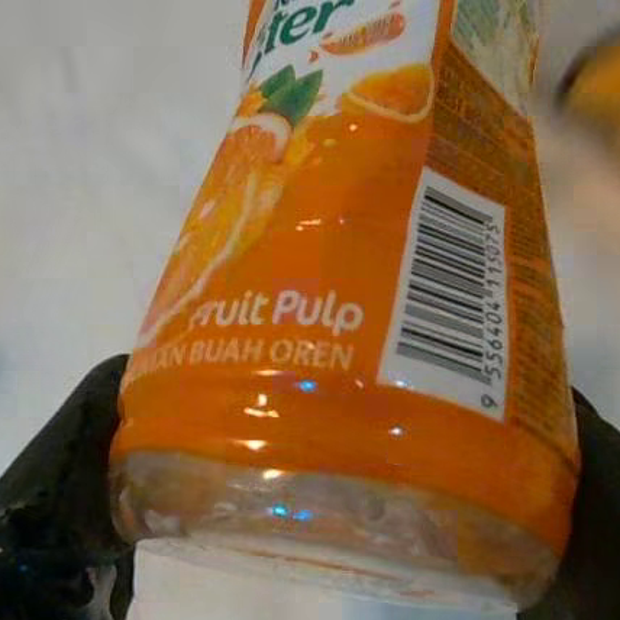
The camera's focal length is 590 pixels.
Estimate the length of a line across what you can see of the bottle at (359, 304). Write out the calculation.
True size ≈ 5.1 cm
Endpoints: (151, 304), (556, 304)
Apparent size = 556 - 151 = 405 px
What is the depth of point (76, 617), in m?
0.066
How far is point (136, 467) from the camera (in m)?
0.067
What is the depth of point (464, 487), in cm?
5.7
